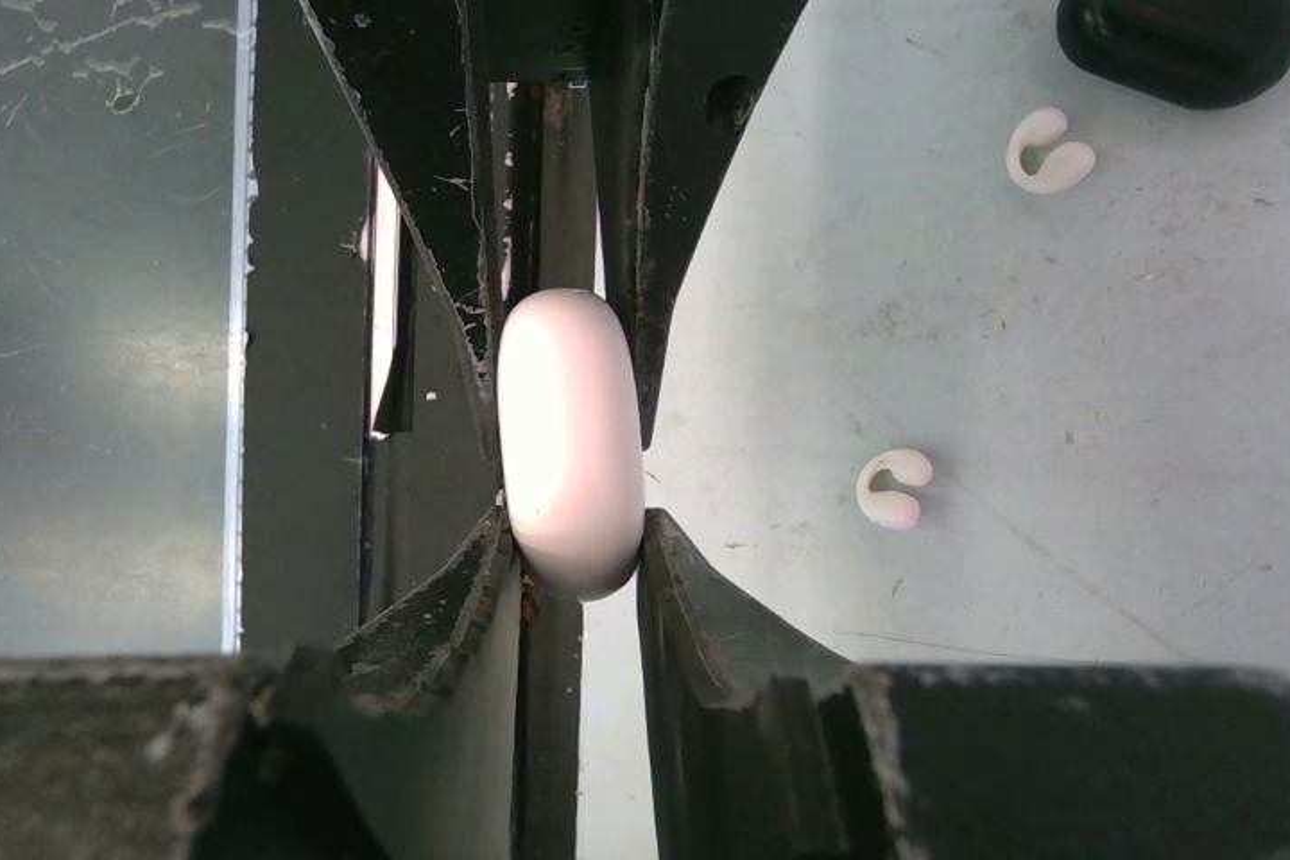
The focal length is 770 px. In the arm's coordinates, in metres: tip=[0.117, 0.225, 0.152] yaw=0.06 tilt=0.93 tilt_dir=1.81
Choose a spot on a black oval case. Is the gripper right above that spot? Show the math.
Black oval case: at (1181, 45)
Spot straight below the gripper: (579, 523)
Offset right in the image ≈ 0.158 m
Offset up in the image ≈ 0.134 m
Image right, in the arm's axes = (cos(yaw), sin(yaw)) = (cos(0.06), sin(0.06)) = (0.998, 0.060)
Image up, in the arm's axes = (-sin(yaw), cos(yaw)) = (-0.060, 0.998)
Move = offset right × image right + offset up × image up = 0.158 × (0.998, 0.060) + 0.134 × (-0.060, 0.998) = (0.150, 0.143) m
New position = tip + move = (0.117, 0.225) + (0.150, 0.143) = (0.267, 0.368) m
Distance to move = √(0.150² + 0.143²) = 0.207 m
Lined up (within 0.02 m)? 0.207 ≥ 0.02, so no
